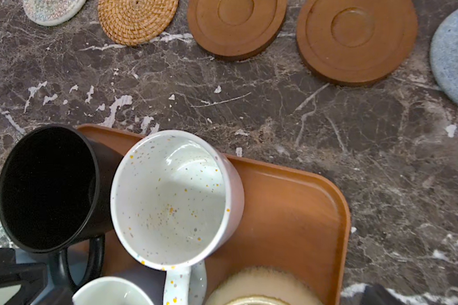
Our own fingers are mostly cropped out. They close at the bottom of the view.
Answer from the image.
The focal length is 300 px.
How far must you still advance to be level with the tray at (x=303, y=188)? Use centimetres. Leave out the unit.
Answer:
16.4
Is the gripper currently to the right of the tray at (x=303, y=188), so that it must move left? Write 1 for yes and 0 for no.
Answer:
0
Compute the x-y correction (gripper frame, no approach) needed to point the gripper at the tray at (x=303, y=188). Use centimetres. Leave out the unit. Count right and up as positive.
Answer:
[8.5, -8.2]
